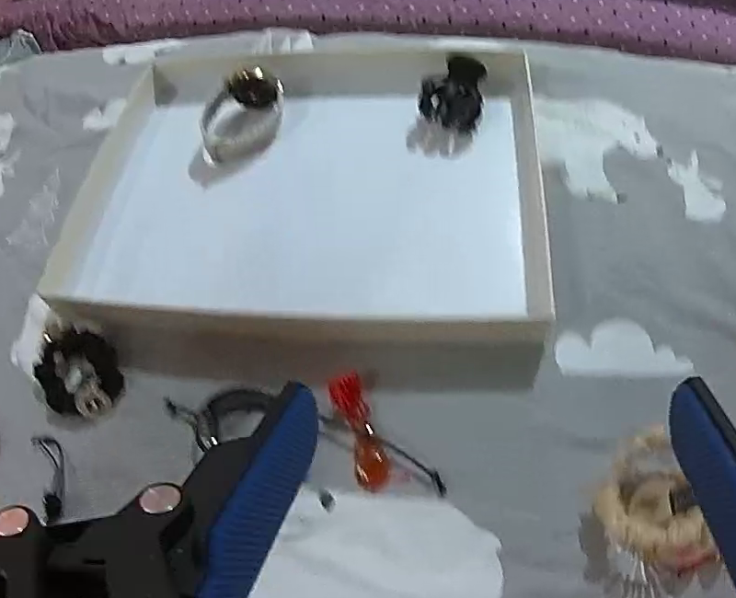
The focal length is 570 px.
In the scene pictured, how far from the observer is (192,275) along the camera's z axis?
369 mm

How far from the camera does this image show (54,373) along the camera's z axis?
33.6 cm

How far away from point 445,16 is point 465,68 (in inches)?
27.70

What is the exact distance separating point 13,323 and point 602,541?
41.5cm

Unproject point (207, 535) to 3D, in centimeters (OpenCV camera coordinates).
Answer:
(-2.5, 3.5, 7.6)

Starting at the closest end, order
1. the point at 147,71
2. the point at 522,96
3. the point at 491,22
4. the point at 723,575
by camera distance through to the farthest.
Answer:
1. the point at 723,575
2. the point at 522,96
3. the point at 147,71
4. the point at 491,22

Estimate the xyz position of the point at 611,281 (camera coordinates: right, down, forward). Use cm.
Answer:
(14.9, -0.9, 32.7)

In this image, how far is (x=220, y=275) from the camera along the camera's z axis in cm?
36.7

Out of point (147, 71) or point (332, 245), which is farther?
point (147, 71)

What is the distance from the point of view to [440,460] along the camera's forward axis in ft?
0.951

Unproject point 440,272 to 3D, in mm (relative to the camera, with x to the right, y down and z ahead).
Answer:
(44, -16, 346)

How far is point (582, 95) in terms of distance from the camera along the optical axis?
0.411 meters

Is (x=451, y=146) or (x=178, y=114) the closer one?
(x=451, y=146)

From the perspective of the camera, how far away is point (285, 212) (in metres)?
0.386

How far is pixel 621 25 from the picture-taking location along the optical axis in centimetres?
89.5

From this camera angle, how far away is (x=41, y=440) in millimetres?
322

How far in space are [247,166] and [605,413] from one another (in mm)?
300

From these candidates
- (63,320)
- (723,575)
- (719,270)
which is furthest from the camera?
(63,320)

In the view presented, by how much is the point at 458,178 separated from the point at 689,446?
0.312m

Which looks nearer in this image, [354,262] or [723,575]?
[723,575]

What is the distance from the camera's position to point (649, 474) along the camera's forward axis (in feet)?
0.859

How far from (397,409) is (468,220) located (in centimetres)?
13.5

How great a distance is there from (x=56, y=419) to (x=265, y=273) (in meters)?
0.176
